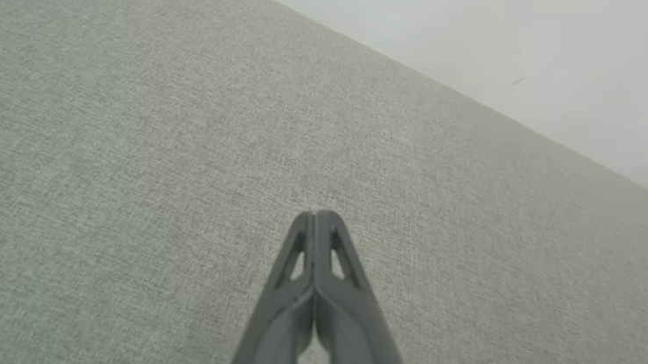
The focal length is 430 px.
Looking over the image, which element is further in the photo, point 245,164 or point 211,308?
point 245,164

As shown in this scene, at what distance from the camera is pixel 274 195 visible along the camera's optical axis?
217 millimetres

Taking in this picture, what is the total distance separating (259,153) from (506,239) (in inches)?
6.47

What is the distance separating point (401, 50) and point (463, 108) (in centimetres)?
24.9

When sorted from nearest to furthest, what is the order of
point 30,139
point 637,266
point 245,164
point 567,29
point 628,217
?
point 30,139
point 245,164
point 637,266
point 628,217
point 567,29

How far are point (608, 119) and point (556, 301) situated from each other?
522 mm

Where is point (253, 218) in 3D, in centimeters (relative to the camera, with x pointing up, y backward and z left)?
(-1.8, -20.2, 3.4)

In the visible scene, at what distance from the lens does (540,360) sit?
21.4 centimetres

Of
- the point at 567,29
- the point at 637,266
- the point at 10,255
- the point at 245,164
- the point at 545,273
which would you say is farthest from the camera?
the point at 567,29

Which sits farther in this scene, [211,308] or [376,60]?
[376,60]

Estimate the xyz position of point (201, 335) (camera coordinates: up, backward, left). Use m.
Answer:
(-0.059, -0.158, 0.047)

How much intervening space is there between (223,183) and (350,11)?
0.468m

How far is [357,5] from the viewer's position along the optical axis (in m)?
0.599

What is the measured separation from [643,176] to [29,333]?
837 millimetres

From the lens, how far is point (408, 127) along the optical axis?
1.064 feet

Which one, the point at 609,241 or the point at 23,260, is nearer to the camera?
the point at 23,260

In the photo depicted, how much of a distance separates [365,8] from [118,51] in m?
0.425

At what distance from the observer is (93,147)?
194mm

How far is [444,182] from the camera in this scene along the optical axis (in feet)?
0.940

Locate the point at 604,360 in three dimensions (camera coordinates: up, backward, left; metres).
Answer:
(-0.101, -0.232, -0.159)

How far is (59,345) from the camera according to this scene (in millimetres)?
137

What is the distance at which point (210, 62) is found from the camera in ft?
0.911

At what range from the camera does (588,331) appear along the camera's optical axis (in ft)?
0.798
